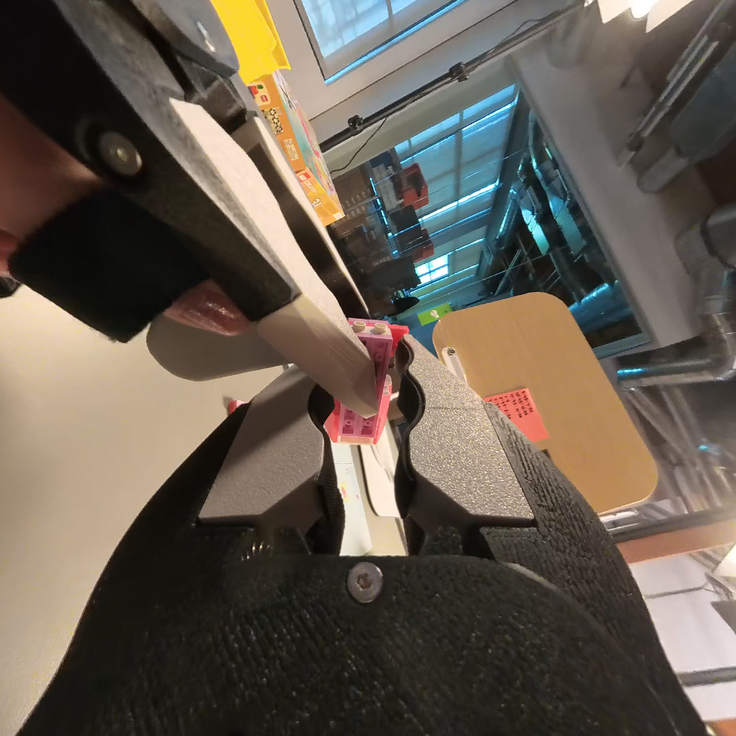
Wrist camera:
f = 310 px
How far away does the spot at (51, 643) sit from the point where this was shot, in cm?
9.8 centimeters.
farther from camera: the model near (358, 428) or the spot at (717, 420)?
The spot at (717, 420) sits farther back.
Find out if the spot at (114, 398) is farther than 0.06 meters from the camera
Yes.
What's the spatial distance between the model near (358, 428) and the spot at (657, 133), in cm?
Just about 366.0 centimeters.
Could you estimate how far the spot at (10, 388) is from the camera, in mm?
Close to 111 millimeters.
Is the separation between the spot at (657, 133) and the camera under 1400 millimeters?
No.
